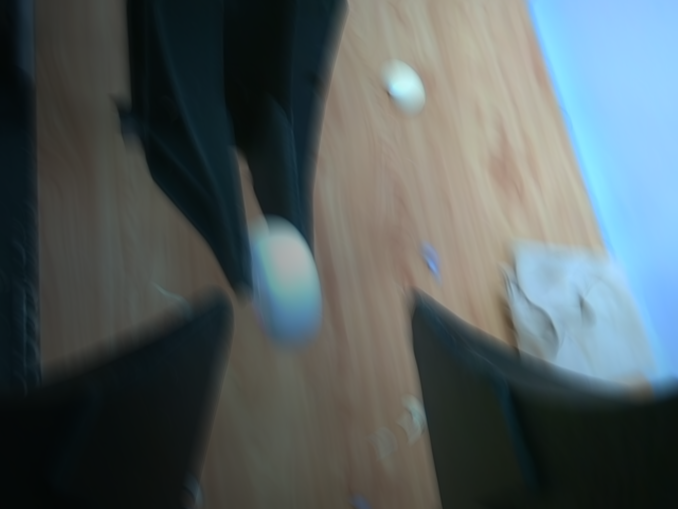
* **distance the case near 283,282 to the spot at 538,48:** 0.729 m
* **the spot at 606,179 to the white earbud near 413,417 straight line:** 0.482 m
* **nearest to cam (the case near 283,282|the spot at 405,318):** the case near 283,282
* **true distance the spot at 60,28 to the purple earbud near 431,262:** 0.469 m
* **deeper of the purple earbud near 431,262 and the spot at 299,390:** the purple earbud near 431,262
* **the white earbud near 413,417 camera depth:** 0.430 m
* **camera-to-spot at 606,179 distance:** 0.628 m
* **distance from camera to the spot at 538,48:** 0.682 m
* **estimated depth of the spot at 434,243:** 0.503 m
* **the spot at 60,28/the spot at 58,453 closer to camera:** the spot at 58,453
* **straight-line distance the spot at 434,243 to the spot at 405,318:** 0.104 m
